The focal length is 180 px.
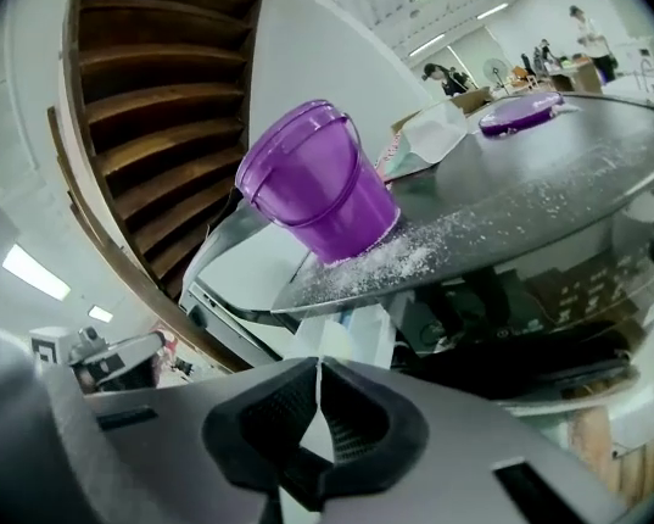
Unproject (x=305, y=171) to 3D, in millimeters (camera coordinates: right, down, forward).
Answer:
(-21, -90, 171)

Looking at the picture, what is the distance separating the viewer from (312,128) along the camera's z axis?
15.7 cm

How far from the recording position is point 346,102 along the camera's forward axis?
1075 millimetres

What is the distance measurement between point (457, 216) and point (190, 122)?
1.60m

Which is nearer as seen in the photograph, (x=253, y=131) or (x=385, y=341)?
(x=385, y=341)

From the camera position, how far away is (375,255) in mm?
190

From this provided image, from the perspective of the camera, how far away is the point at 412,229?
180 mm

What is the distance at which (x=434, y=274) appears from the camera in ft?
0.39

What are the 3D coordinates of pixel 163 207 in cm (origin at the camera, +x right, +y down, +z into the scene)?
(-113.9, -39.1, 100.4)

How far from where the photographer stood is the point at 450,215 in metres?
0.15

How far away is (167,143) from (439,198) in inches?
54.66

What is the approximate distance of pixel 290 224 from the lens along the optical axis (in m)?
0.22

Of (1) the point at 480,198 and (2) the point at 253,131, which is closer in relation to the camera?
(1) the point at 480,198

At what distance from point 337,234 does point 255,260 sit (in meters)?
0.36

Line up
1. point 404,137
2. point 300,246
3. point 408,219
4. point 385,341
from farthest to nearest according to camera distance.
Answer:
point 300,246
point 404,137
point 408,219
point 385,341

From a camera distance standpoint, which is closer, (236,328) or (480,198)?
(480,198)

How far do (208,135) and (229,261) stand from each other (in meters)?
1.18

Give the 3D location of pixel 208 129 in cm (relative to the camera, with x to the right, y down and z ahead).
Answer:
(-83.7, -95.9, 101.8)

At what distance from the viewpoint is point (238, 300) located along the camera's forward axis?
55.2 cm

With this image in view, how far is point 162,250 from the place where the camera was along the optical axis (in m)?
1.13

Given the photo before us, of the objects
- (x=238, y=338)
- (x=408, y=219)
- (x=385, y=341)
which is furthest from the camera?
(x=238, y=338)

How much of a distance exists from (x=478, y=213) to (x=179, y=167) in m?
1.58

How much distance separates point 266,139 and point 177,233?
150.8cm
